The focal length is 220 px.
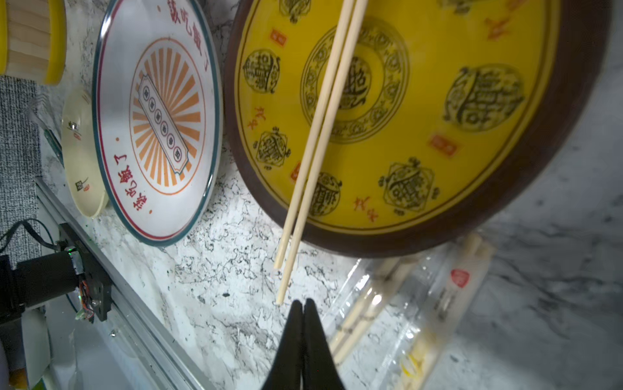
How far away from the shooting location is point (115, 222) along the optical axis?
0.950 ft

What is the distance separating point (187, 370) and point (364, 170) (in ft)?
0.87

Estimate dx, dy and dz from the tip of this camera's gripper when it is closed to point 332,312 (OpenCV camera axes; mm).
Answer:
(17, 18, 35)

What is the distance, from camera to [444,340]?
100 millimetres

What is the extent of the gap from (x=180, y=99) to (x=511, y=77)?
0.20 metres

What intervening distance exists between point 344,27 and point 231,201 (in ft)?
0.42

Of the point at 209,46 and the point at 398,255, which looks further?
the point at 209,46

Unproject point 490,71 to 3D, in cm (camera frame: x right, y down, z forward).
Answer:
(6.8, -4.0, 7.9)

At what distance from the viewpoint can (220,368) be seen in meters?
0.20

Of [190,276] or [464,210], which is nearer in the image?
[464,210]

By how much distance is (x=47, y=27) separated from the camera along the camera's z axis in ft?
1.00

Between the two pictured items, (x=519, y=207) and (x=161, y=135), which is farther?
(x=161, y=135)

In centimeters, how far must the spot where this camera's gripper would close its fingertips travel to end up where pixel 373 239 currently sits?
4.3

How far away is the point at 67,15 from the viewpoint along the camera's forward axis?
31.2 centimetres

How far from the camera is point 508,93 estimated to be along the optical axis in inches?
3.00

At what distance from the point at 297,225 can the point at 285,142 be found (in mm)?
50

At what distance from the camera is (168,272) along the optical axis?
0.750 feet

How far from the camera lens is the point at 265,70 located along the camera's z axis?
13.2 centimetres

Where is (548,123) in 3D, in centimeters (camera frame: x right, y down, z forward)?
(7.6, -1.9, 6.7)

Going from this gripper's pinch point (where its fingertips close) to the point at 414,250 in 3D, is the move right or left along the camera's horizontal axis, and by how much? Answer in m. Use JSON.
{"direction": "right", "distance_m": 0.044}

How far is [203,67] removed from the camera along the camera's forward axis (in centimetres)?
15.5

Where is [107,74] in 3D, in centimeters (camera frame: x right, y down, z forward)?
(-19.7, -10.8, 21.8)

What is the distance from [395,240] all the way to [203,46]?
0.513 ft

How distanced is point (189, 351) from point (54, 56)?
0.43 metres

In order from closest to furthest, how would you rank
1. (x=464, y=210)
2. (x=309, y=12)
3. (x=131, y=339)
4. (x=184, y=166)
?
(x=464, y=210), (x=309, y=12), (x=184, y=166), (x=131, y=339)

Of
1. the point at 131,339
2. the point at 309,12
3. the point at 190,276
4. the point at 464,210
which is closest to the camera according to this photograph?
the point at 464,210

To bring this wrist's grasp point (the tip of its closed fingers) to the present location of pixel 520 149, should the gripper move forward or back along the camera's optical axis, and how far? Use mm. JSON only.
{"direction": "back", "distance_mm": 24}
